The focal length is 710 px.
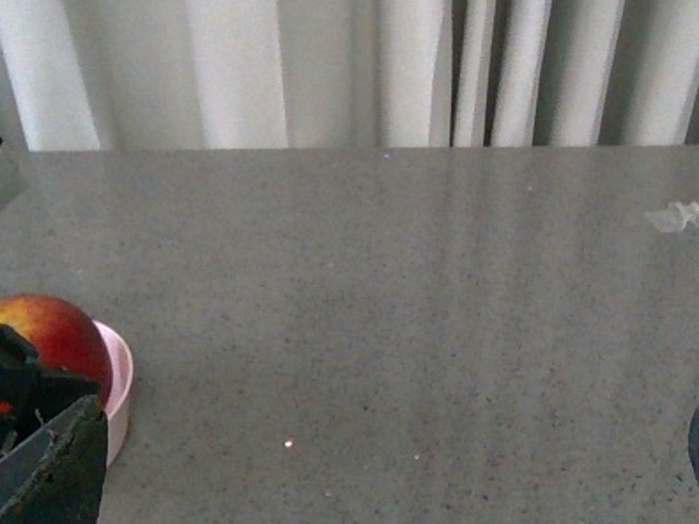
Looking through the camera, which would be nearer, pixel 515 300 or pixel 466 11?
pixel 515 300

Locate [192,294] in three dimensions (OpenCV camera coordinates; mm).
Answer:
(-112, 23, 502)

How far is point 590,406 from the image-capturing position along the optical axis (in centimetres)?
41.2

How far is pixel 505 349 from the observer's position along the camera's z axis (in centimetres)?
45.4

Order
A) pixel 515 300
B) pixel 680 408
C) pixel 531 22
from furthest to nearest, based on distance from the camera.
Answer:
pixel 531 22 → pixel 515 300 → pixel 680 408

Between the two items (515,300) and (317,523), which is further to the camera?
(515,300)

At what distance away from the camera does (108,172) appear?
26.06 inches

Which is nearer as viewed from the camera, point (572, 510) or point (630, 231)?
point (572, 510)

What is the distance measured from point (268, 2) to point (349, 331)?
0.313 meters

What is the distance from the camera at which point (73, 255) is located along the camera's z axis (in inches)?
21.45

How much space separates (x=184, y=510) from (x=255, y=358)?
11.6cm

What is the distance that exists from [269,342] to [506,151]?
365mm

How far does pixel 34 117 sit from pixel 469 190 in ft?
1.403

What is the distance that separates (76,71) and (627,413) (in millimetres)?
558

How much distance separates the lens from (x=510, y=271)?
52.7cm

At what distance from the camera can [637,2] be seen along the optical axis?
25.14 inches

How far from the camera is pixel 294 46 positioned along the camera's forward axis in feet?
2.085

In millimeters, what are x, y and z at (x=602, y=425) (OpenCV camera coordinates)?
(143, 93, 399)

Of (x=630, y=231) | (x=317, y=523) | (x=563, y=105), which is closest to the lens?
(x=317, y=523)

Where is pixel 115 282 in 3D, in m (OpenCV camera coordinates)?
(-0.172, 0.015, 0.515)

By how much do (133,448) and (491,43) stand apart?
469mm

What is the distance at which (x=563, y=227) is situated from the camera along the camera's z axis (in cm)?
58.3

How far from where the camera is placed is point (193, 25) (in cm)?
63.6
